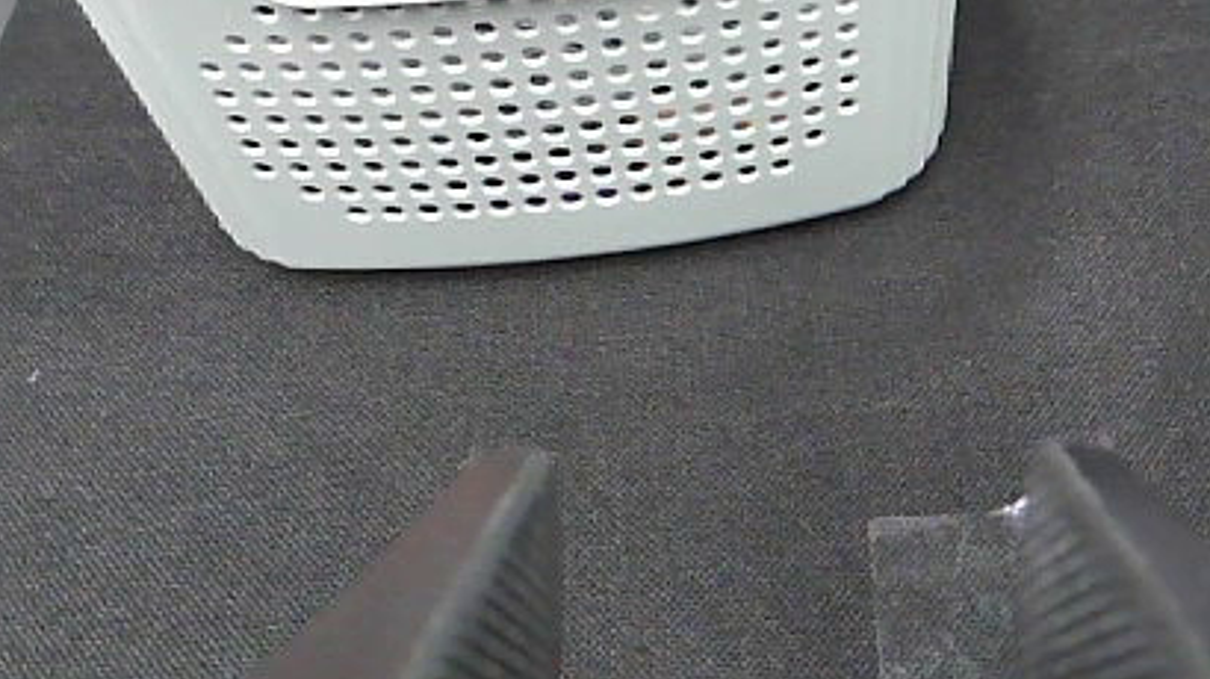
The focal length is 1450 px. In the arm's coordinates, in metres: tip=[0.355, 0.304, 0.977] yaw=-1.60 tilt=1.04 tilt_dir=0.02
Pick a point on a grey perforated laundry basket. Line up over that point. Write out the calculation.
Grey perforated laundry basket: at (585, 69)
Going straight down, the gripper lands: below the picture
Offset right in the picture ≈ -0.059 m
Offset up in the picture ≈ 0.204 m
Picture right, in the arm's axes = (cos(yaw), sin(yaw)) = (cos(-1.60), sin(-1.60)) = (-0.029, -1.000)
Picture up, in the arm's axes = (-sin(yaw), cos(yaw)) = (1.000, -0.029)
Move = offset right × picture right + offset up × picture up = -0.059 × (-0.029, -1.000) + 0.204 × (1.000, -0.029) = (0.206, 0.053) m
Target = tip + move = (0.355, 0.304) + (0.206, 0.053) = (0.561, 0.357) m
Distance to move = √(0.206² + 0.053²) = 0.213 m
Lined up before the move (within 0.02 m)? 0.213 ≥ 0.02, so no
